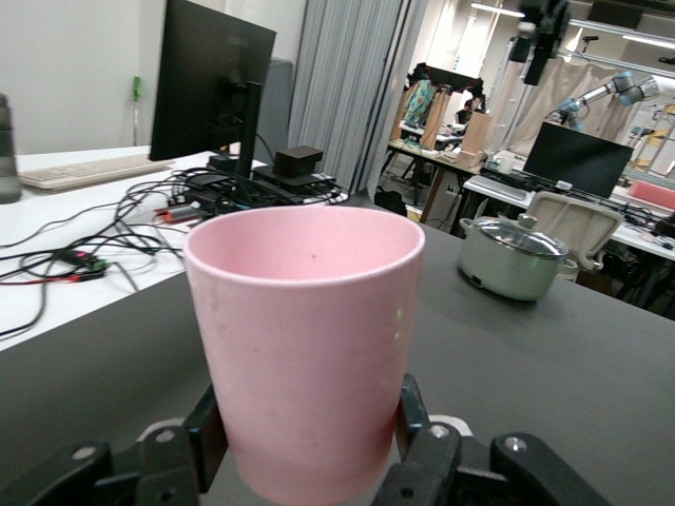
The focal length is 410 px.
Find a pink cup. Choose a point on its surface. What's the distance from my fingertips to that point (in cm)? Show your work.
Where the fingertips would meet: pixel (315, 411), depth ≈ 16.4 cm
Pink cup: pixel (306, 290), depth ≈ 9.2 cm
Ahead = object depth - fingertip depth = 9.2 - 16.4 = -7.2 cm
Right of the fingertips ≈ 0.3 cm
Down from the fingertips ≈ -5.5 cm
Straight-line distance = sqrt(ahead^2 + right^2 + down^2) = sqrt((-7.2)^2 + 0.3^2 + (-5.5)^2) = 9.1 cm
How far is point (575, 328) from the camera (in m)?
0.973
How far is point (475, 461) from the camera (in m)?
0.108
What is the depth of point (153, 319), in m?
0.633
